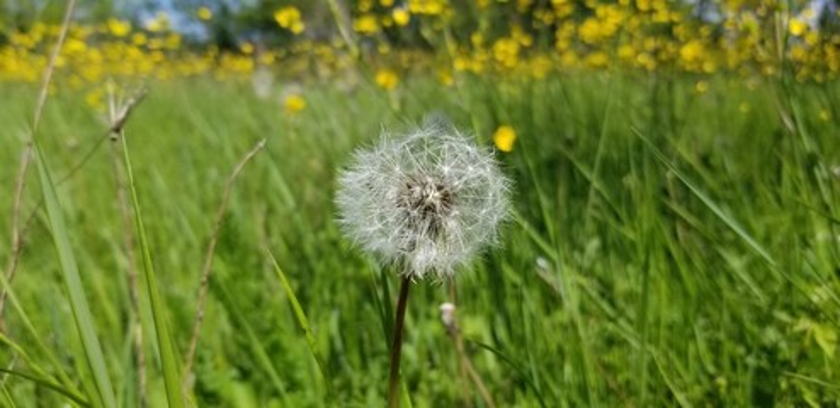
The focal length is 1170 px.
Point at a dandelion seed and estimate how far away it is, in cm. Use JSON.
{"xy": [424, 201], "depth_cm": 30.5}
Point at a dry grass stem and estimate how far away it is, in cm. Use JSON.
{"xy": [210, 266], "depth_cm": 37.5}
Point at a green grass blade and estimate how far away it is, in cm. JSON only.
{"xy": [301, 322], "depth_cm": 29.2}
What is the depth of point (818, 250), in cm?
47.4
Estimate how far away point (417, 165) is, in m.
0.32
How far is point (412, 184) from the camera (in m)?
0.31
